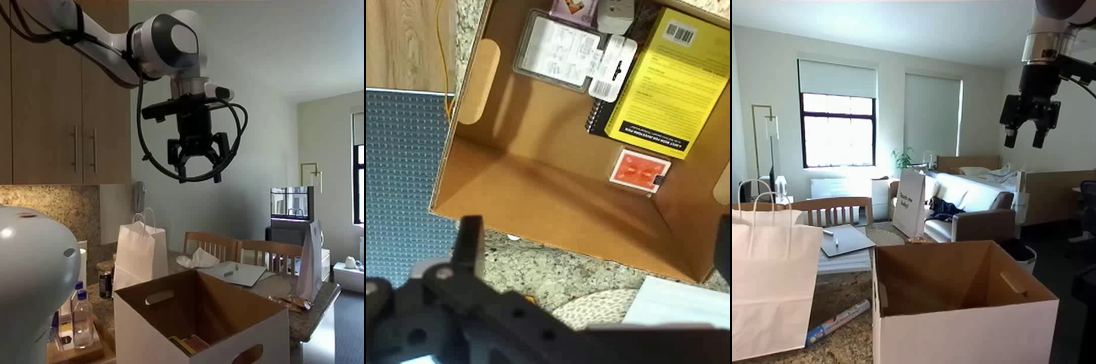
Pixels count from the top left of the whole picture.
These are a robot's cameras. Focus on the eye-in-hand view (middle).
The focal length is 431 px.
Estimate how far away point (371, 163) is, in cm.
169.5
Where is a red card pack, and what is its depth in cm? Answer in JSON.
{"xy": [640, 171], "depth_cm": 77.0}
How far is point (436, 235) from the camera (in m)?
1.87
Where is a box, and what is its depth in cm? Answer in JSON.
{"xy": [555, 212], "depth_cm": 63.3}
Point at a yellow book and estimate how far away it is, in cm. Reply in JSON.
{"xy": [678, 79], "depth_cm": 66.7}
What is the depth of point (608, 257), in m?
0.57
